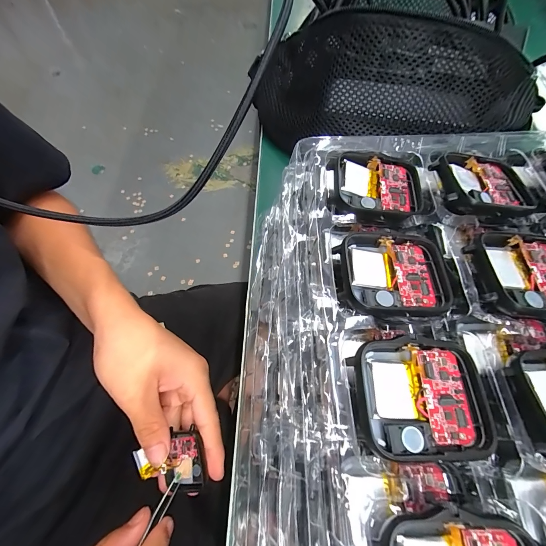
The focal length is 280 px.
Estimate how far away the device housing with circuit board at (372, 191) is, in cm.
13.9
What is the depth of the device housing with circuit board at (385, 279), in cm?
11.7
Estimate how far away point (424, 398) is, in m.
0.092
